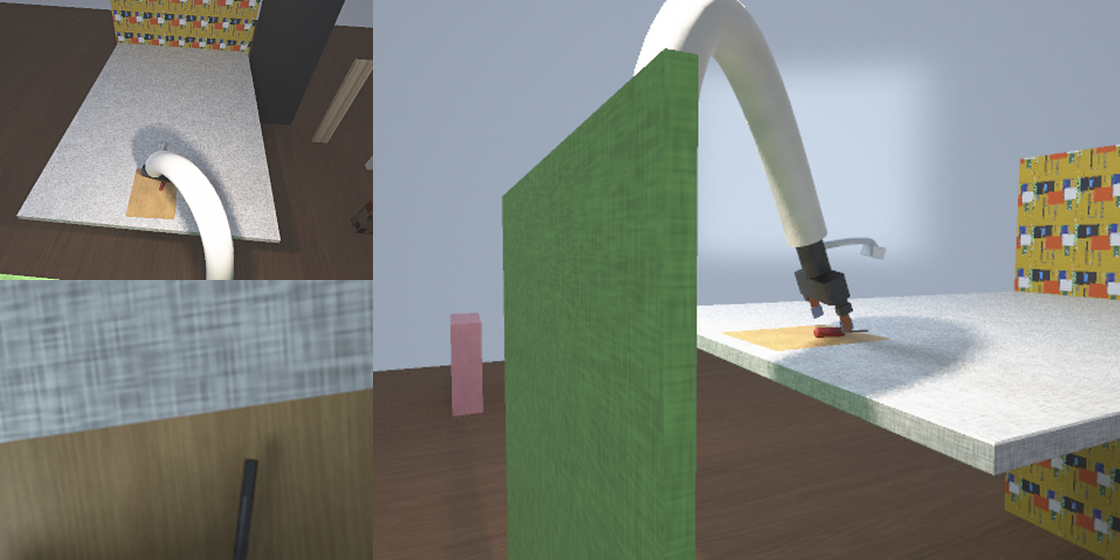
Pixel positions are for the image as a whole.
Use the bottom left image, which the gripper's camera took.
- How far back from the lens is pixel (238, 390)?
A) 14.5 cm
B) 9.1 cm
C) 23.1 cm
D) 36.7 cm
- A) 14.5 cm
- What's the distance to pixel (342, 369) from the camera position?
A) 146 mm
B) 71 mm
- A) 146 mm
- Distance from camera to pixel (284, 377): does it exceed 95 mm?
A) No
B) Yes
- B) Yes
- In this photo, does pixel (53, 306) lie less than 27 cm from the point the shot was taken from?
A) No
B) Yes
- B) Yes
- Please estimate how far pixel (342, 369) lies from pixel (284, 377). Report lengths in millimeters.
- 15 mm
